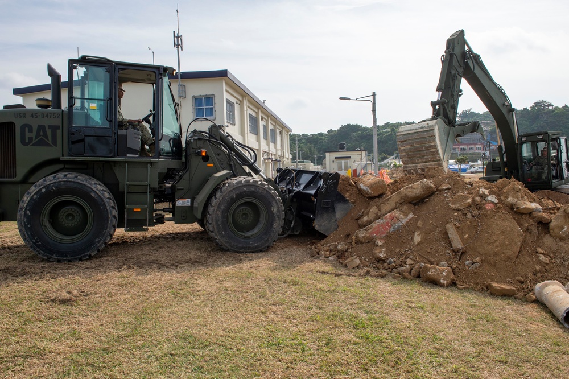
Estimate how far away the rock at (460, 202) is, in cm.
612.5
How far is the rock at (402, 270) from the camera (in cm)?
535.5
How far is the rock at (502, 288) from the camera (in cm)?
461.3
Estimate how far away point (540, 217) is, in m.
5.715
